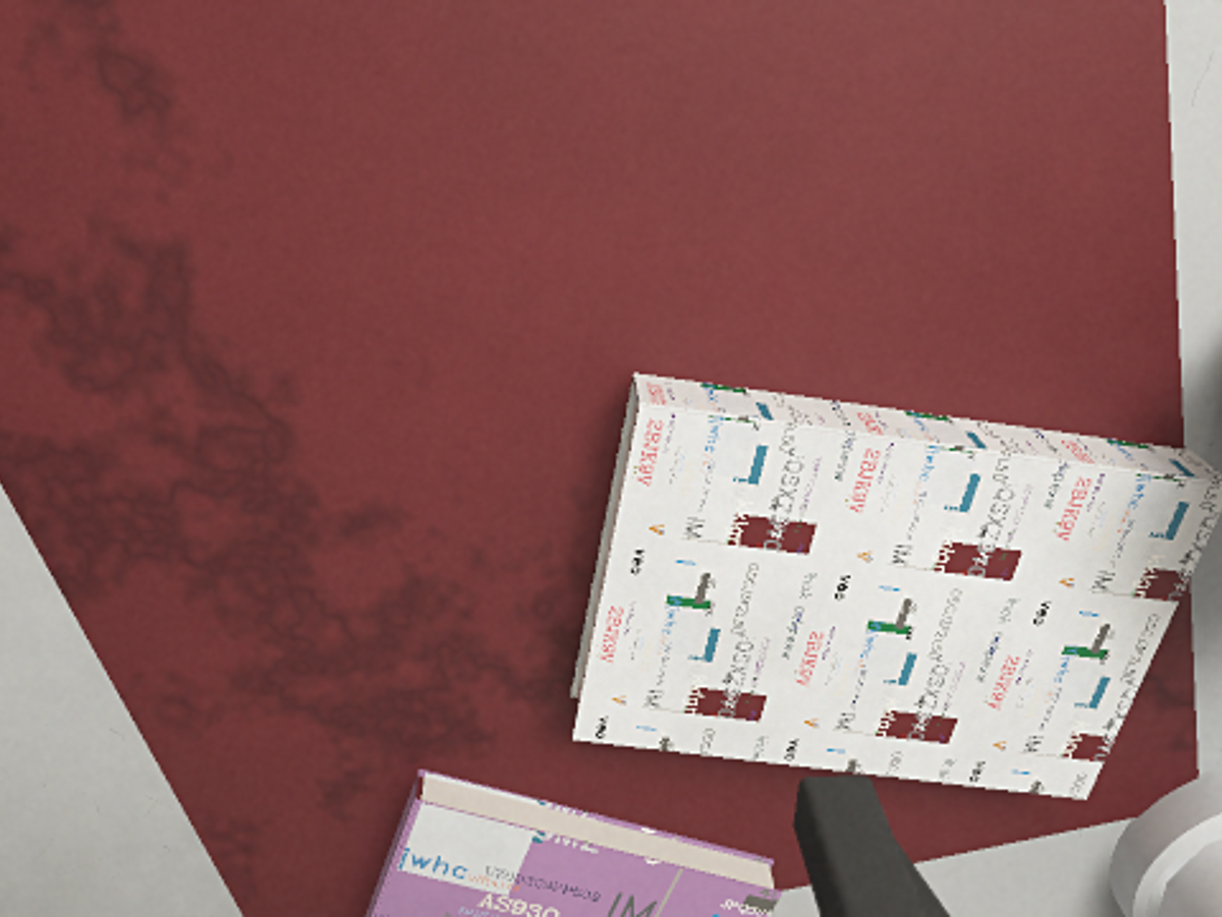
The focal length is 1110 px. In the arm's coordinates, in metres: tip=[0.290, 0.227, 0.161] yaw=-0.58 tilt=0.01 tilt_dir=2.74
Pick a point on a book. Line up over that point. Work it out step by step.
Book: at (882, 587)
Going straight down, the gripper lands at: (470, 290)
Offset right in the image ≈ 0.125 m
Offset up in the image ≈ -0.085 m
Image right, in the arm's axes = (cos(yaw), sin(yaw)) = (cos(-0.58), sin(-0.58)) = (0.836, -0.548)
Image up, in the arm's axes = (-sin(yaw), cos(yaw)) = (0.548, 0.836)
Move = offset right * image right + offset up * image up = 0.125 * (0.836, -0.548) + (-0.085) * (0.548, 0.836) = (0.058, -0.140) m
Goal = tip + move = (0.290, 0.227) + (0.058, -0.140) = (0.348, 0.087) m
Length of the move = sqrt(0.058^2 + (-0.140)^2) = 0.152 m
Lined up before the move (within 0.02 m)? 0.152 >= 0.02, so no
